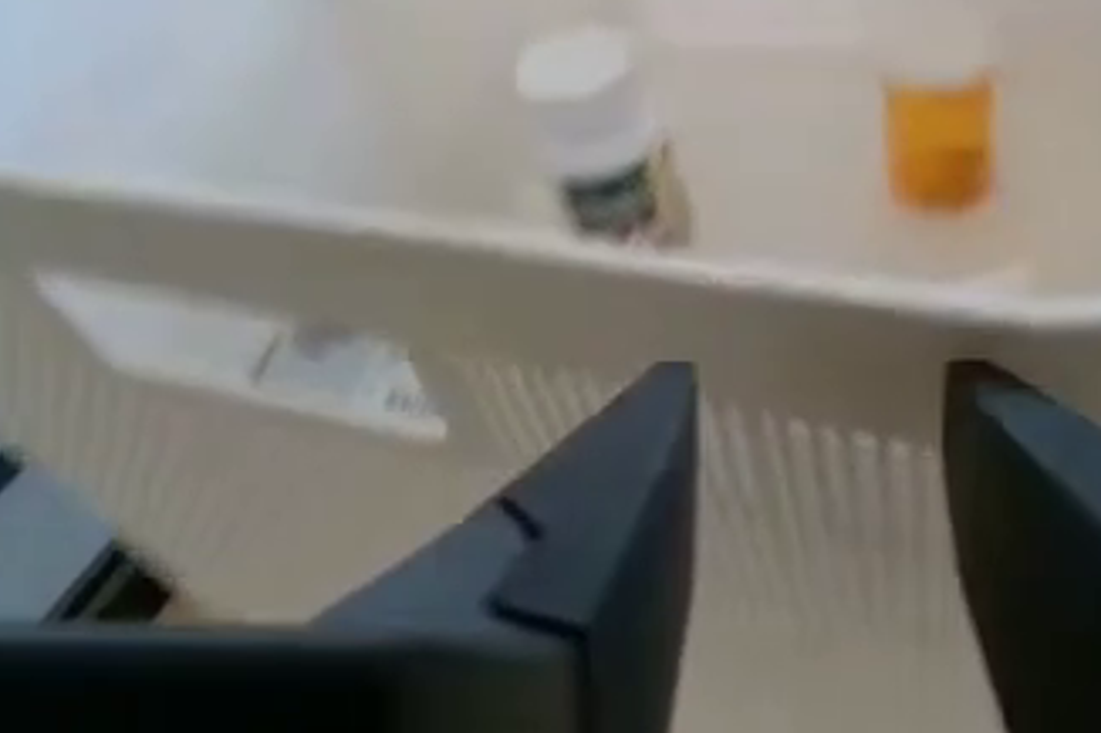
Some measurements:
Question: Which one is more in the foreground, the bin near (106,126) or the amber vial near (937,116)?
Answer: the bin

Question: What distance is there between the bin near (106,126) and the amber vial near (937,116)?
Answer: about 270mm

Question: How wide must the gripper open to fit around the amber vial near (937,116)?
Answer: about 38mm

